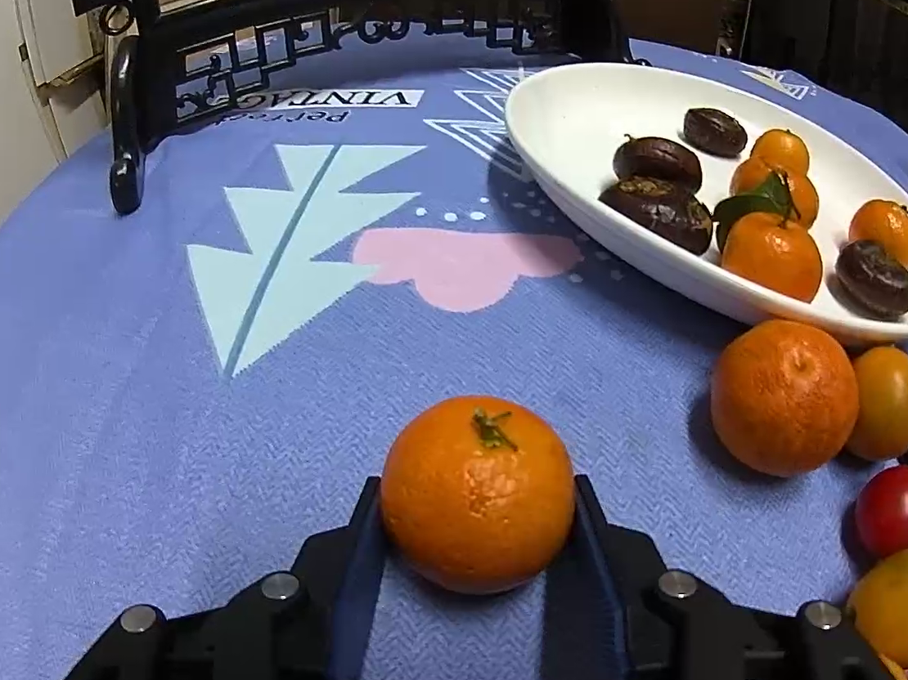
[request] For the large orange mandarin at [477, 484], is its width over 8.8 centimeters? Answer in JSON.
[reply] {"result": false}
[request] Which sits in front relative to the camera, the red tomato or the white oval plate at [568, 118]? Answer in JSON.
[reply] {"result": "red tomato"}
